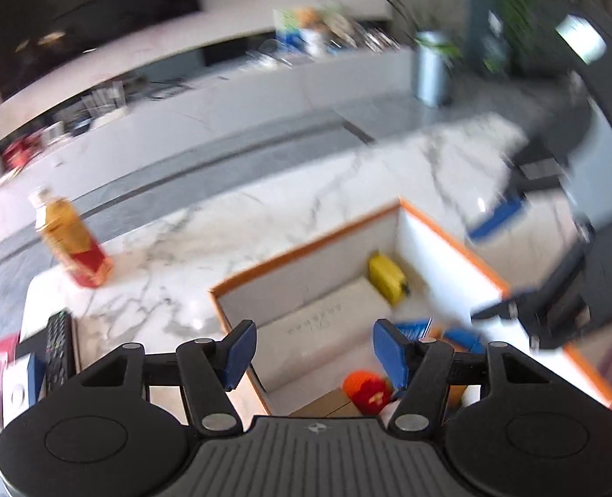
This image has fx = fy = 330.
Report the depth value at the desk near [272, 201]. Report lengths in meters. Answer in a sentence.
Its depth is about 0.550 m.
Which is closer to the camera if you compare the spot at pixel [450, 57] and the spot at pixel [52, 337]? Answer in a sentence.
It's the spot at pixel [52, 337].
In this picture, how far from the camera is the bottle near [71, 248] in meters? Tell me briefly.
Around 0.397 m.
closer one? the spot at pixel [287, 375] / the spot at pixel [219, 279]
Answer in a sentence.
I'd say the spot at pixel [287, 375].
Tell me which of the spot at pixel [160, 76] and the spot at pixel [435, 403] sits nearer to the lens. Answer in a sentence.
That would be the spot at pixel [435, 403].
Tell me the distance between the camera and the spot at pixel [283, 297]. Report lengths in meters. Tell me briefly.
Close to 0.341 m.
What is the distance between the bottle near [71, 248] and the desk near [272, 201], measured point to point in meters? Tell me briefly.
About 0.339 m apart.
The spot at pixel [219, 279] to the spot at pixel [283, 297], how far in meters? Tell me briefly.
Around 0.139 m.
